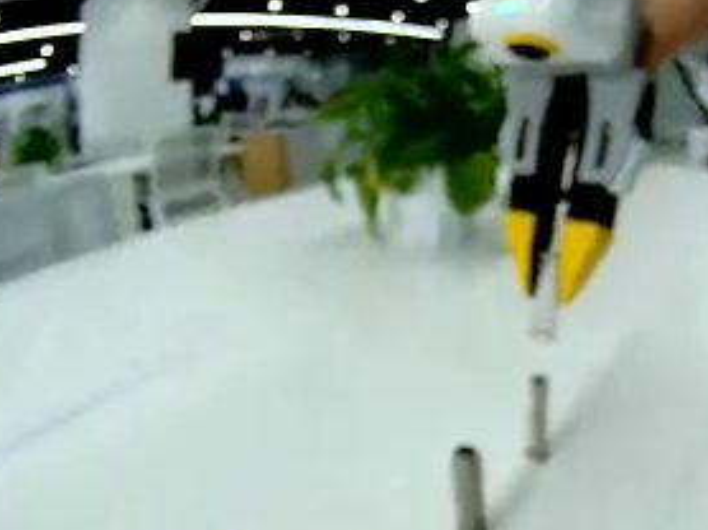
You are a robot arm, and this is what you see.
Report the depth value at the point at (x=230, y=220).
44.3 inches
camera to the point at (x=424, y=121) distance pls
27.7 inches
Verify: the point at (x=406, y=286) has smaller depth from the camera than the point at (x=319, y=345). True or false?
False
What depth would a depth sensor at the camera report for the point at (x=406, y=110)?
28.0 inches
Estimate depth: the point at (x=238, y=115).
225.5 inches
